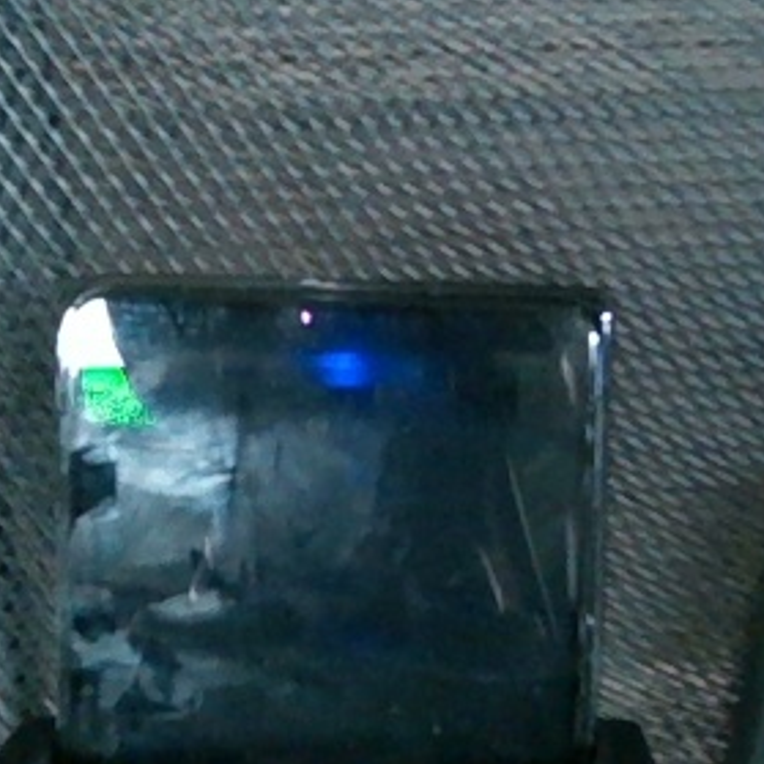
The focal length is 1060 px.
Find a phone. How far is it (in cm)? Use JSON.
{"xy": [335, 488], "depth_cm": 13.8}
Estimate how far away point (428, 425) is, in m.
0.137
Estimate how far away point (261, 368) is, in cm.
13.5
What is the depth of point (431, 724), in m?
0.142
